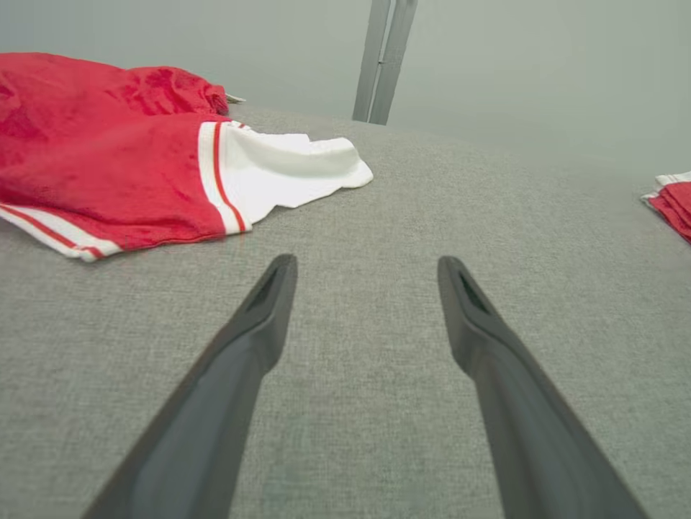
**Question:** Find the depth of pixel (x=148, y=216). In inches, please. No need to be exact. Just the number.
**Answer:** 8

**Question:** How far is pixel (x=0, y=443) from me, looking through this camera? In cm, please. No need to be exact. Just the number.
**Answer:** 13

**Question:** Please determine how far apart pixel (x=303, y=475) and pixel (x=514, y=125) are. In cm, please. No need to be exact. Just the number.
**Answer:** 82

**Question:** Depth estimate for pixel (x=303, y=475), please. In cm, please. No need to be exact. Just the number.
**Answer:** 14

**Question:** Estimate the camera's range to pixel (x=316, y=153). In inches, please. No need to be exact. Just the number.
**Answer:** 10

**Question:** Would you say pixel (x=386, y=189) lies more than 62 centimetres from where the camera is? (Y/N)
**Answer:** N

